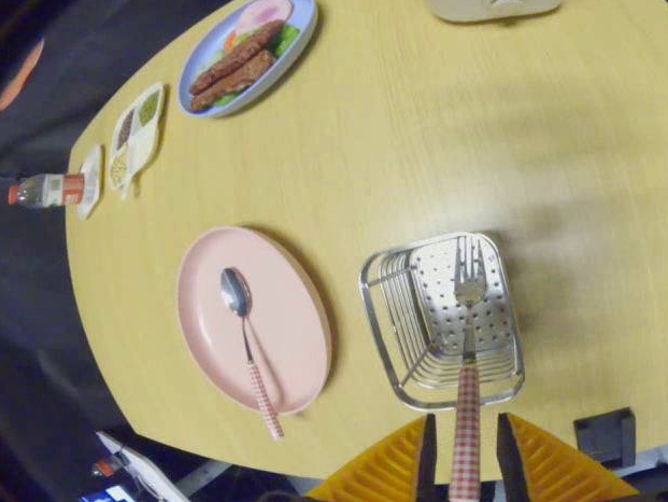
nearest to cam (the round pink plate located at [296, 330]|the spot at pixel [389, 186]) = spot at pixel [389, 186]
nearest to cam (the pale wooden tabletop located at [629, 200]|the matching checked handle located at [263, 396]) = pale wooden tabletop
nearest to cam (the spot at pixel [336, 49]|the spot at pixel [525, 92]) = spot at pixel [525, 92]
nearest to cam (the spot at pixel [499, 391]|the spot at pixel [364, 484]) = spot at pixel [364, 484]
